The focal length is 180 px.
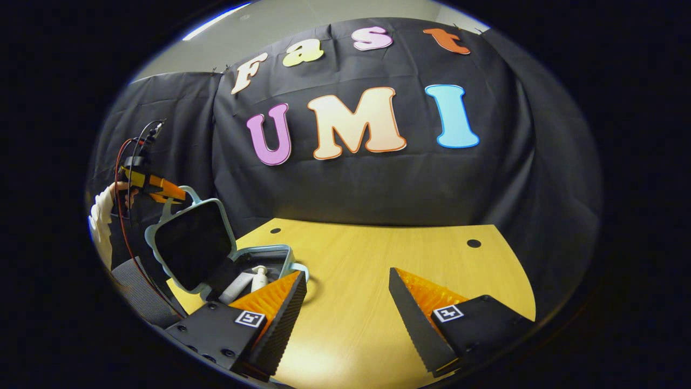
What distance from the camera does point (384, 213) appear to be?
28.45 inches

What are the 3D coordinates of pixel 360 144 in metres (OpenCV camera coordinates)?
(0.063, -0.251, 0.663)

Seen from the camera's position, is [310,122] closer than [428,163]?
No

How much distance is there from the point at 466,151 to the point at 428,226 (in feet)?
1.284

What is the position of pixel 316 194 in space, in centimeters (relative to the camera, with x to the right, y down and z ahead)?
(-13.6, -2.6, 79.8)

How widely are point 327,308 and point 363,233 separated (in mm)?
414

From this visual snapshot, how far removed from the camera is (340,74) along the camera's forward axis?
61.8 cm

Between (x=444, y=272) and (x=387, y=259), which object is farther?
(x=387, y=259)

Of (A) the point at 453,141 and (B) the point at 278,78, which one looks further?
(B) the point at 278,78

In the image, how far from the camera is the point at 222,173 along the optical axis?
0.930 metres

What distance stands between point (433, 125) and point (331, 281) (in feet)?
2.344

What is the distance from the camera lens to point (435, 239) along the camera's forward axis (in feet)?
1.885

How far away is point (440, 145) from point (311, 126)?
55.3 cm

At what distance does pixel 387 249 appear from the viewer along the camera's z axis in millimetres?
579

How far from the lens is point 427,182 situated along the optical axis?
62.0 centimetres

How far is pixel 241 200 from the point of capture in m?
0.988

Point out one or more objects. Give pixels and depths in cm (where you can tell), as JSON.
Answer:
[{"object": "pale blue suitcase", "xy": [190, 249]}, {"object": "wooden table", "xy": [378, 269], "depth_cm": 48.1}]

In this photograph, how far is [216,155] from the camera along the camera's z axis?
35.40 inches
